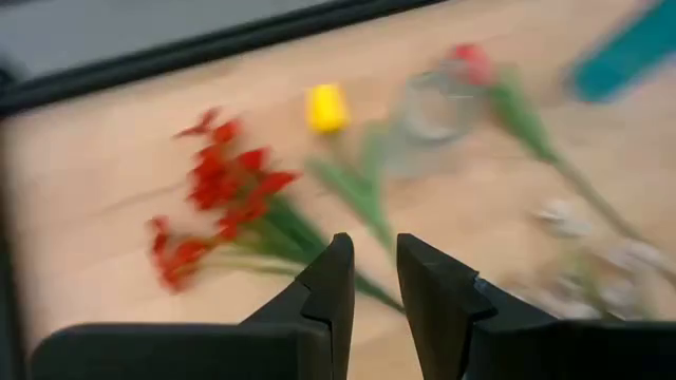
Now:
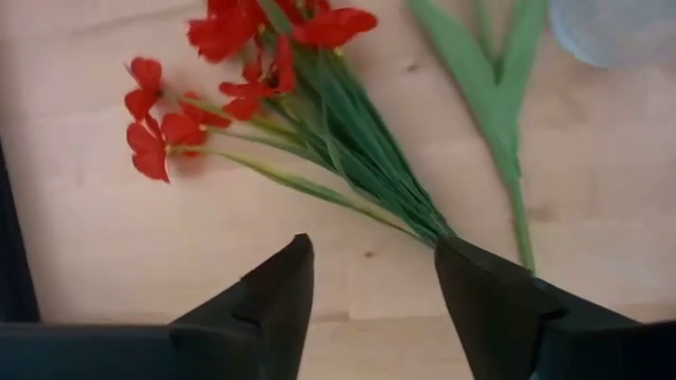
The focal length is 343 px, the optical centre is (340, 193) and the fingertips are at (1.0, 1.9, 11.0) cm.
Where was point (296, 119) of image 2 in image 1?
[260, 235]
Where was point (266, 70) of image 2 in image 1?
[245, 208]
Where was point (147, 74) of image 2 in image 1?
[160, 226]
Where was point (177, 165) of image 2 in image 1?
[181, 282]
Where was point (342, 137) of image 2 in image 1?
[295, 237]
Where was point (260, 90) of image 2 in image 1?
[240, 220]
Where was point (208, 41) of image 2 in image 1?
[210, 199]
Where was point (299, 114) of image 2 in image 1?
[264, 230]
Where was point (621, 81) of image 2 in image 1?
[423, 183]
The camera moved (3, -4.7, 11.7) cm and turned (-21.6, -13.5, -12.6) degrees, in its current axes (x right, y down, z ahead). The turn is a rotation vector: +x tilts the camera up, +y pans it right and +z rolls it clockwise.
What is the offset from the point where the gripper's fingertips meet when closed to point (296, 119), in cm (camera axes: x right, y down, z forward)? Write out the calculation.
Same point in image 1: (260, 235)
Lens distortion: small
With the camera's turn undone = (260, 235) rotated by (21.6, 13.5, 12.6) degrees = (349, 95)
Shift in x = 349 - 296 = 53 px
Pixels from centre = 349 - 340 = 9 px
Depth = (focal length × move right - pixels from centre × move ahead) / shift = (343 × 3 - 9 × 11.7) / 53 = (1029 - 105.3) / 53 = 923.7 / 53 = 17.4 cm
Right of the camera = (x - centre x) × depth / focal length = (296 - 340) × 17.4 / 343 = -2.2 cm
Down from the camera = (y - centre y) × depth / focal length = (119 - 193) × 17.4 / 343 = -3.8 cm
Offset = (right, down, depth) - fingertips = (-2.2, -3.8, 17.4) - (1.0, 1.9, 11.0) = (-3.2, -5.7, 6.4) cm
Between the fingers? no
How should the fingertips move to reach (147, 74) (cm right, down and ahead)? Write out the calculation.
Same point in image 1: (160, 226)
Lens distortion: small
With the camera's turn undone = (160, 226) rotated by (21.6, 13.5, 12.6) degrees = (258, 67)
Shift in x = 258 - 147 = 111 px
Pixels from centre = 258 - 340 = -82 px
Depth = (focal length × move right - pixels from centre × move ahead) / shift = (343 × 3 - (-82) × 11.7) / 111 = (1029 - (-959.4)) / 111 = 1988.4 / 111 = 17.9 cm
Right of the camera ≈ -10.2 cm
Down from the camera ≈ -6.3 cm
Offset = (right, down, depth) - fingertips = (-10.2, -6.3, 17.9) - (1.0, 1.9, 11.0) = (-11.2, -8.2, 6.9) cm
Between the fingers? no
